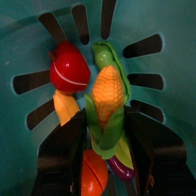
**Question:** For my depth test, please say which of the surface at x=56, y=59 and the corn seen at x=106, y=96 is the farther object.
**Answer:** the surface at x=56, y=59

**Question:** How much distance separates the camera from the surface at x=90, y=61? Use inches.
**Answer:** 7.8 in

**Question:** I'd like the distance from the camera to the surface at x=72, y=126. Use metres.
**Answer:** 0.098 m

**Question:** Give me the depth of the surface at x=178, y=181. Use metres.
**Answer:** 0.065 m

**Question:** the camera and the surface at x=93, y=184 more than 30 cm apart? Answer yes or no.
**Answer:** no

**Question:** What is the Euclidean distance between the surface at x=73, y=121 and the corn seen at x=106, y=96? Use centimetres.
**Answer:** 3.4 cm

